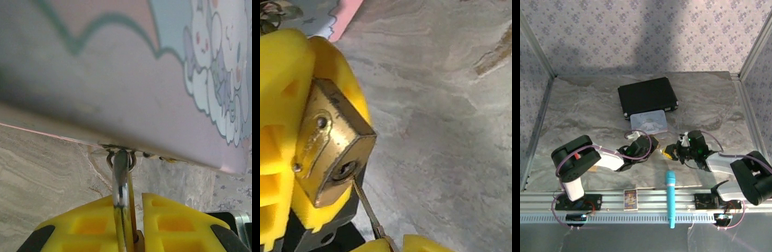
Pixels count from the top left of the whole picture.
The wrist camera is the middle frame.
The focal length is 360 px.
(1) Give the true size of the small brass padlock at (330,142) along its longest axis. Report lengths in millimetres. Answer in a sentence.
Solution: The span of the small brass padlock at (330,142) along its longest direction is 33 millimetres.
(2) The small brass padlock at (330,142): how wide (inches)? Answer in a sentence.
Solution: The span of the small brass padlock at (330,142) from edge to edge is 0.8 inches.
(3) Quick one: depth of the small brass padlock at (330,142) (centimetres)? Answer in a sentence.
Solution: The small brass padlock at (330,142) sits 10.0 centimetres from the camera.
